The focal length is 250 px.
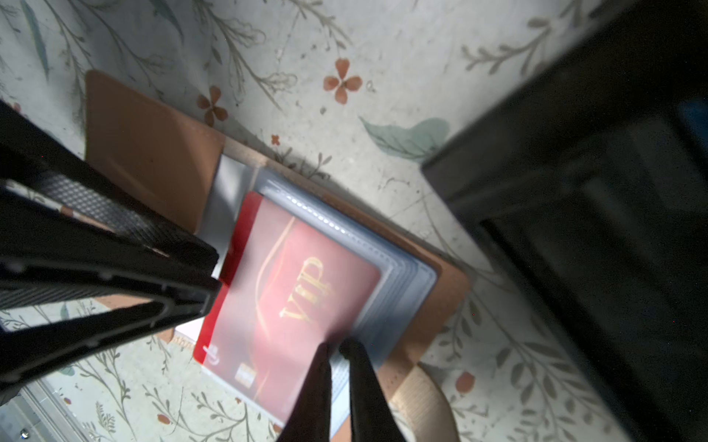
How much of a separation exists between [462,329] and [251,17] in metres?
0.129

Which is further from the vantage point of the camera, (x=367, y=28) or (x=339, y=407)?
(x=339, y=407)

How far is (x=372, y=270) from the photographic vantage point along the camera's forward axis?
0.086 m

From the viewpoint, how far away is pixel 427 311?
87 mm

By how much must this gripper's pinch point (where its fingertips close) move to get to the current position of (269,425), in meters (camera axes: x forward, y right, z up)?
(0.037, -0.040, -0.054)

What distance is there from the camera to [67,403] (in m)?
0.195

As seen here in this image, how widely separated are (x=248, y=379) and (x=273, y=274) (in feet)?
0.156

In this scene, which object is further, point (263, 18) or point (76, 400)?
point (76, 400)

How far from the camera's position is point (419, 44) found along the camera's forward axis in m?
0.075

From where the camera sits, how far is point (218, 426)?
145mm

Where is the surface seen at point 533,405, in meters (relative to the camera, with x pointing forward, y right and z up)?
(0.089, 0.069, -0.064)

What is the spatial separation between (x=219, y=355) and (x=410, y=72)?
126 millimetres

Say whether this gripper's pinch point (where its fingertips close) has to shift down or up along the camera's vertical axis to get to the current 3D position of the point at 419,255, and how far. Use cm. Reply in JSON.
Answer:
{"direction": "up", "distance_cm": 3.8}

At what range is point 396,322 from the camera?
0.088 metres

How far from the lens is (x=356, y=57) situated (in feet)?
0.266

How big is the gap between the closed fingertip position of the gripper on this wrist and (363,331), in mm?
14

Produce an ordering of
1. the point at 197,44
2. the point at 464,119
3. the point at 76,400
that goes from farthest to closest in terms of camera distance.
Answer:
the point at 76,400 → the point at 197,44 → the point at 464,119

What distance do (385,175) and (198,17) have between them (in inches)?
3.54

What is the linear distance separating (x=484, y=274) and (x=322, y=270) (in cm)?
5.6

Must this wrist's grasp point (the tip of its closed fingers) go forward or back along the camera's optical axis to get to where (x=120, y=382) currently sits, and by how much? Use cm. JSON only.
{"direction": "forward", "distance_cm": 7.1}

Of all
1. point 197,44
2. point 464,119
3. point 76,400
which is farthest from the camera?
point 76,400

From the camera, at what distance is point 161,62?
0.337 ft

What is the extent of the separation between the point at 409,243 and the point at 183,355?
14.2 centimetres

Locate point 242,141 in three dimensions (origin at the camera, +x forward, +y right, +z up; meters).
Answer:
(0.100, -0.040, 0.028)

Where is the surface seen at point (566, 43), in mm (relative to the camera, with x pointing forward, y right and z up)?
(66, 60, 43)

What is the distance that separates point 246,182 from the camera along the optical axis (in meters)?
0.095
